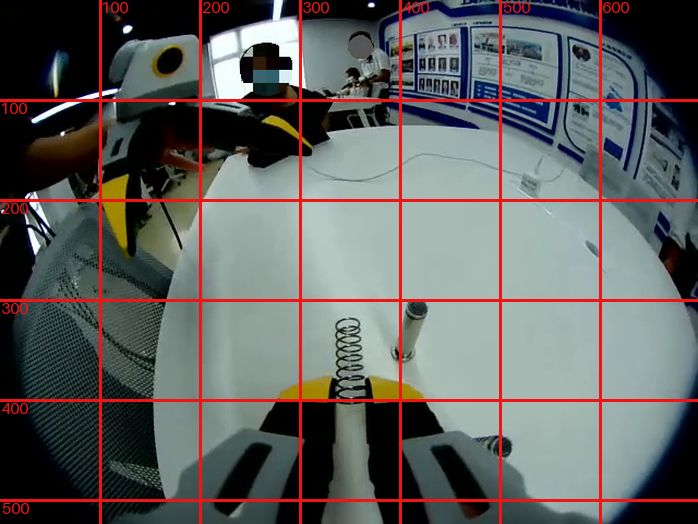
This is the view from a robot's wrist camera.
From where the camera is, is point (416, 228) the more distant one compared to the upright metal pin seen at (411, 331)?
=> Yes
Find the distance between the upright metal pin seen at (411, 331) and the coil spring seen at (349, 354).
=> ~56 mm
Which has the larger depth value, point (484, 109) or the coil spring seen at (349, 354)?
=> Point (484, 109) is further.
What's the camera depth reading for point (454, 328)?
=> 165 mm.
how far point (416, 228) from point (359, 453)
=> It comes to 225 mm.
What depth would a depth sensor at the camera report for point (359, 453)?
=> Close to 108 mm.
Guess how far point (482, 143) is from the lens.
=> I'd estimate 563 mm.
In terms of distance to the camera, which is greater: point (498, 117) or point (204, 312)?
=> It would be point (498, 117).
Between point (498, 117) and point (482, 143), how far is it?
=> They're about 1978 mm apart.
